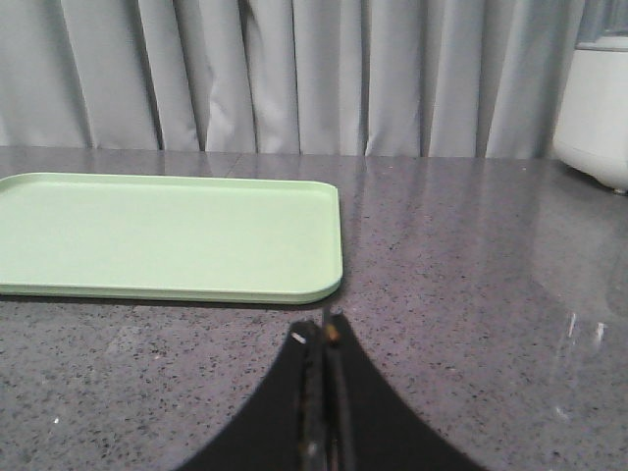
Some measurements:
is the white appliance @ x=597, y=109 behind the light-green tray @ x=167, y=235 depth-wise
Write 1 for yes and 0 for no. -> 1
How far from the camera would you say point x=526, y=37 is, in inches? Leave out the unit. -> 26.3
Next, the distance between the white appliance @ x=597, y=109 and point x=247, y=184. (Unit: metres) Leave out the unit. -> 0.417
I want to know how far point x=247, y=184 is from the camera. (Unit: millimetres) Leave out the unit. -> 563
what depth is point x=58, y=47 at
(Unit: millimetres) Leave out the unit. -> 720
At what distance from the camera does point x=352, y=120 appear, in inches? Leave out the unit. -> 28.7
